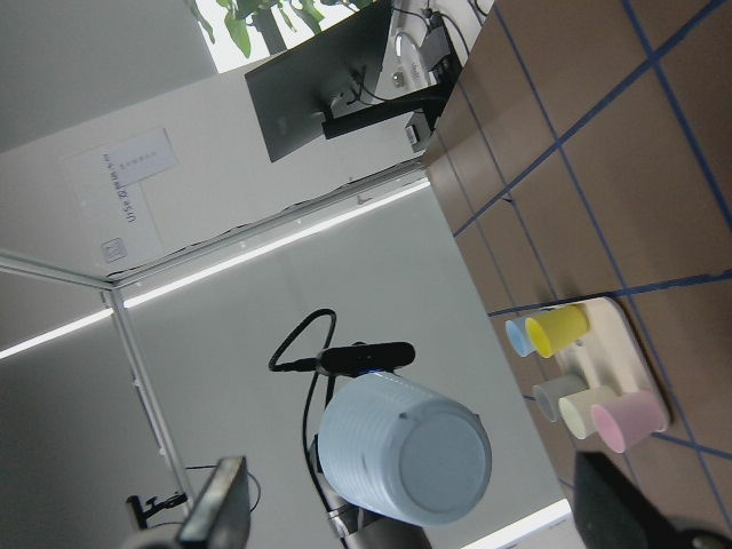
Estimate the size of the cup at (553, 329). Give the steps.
True span: about 10.3 cm
Edges: (531, 341), (584, 314)
Span in the image = sqrt((584 - 531)^2 + (341 - 314)^2) = 59 px
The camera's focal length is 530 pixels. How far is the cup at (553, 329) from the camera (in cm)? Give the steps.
Distance = focal length * true span / span in the image = 530 * 10.3 / 59 = 92.5 cm
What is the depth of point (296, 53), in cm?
102.1
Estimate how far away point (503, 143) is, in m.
0.959
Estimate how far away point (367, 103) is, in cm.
135.6
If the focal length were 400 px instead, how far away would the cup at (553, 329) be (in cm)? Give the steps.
Distance = focal length * true span / span in the image = 400 * 10.3 / 59 = 69.8 cm
